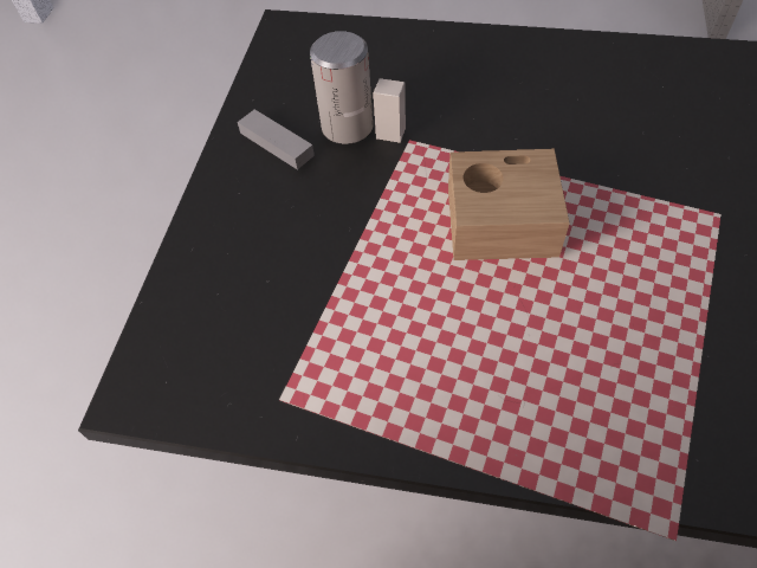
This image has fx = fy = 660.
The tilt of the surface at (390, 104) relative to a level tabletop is 90 degrees.
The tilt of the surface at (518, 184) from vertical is 90 degrees.
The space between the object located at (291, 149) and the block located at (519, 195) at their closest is 174 millimetres.
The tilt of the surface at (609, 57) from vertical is 90 degrees.
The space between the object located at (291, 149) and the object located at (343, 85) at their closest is 29 millimetres.
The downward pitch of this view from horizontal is 56 degrees.
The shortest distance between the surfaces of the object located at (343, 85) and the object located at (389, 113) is 8 millimetres.
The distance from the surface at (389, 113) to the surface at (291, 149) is 127 millimetres.
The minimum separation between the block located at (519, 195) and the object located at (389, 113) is 96 millimetres.
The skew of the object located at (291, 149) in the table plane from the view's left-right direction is 41 degrees.
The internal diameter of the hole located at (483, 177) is 43 millimetres.
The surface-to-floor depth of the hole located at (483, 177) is 29 millimetres.
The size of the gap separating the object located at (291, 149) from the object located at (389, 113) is 81 millimetres.
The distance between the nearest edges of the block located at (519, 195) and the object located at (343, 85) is 131 millimetres.
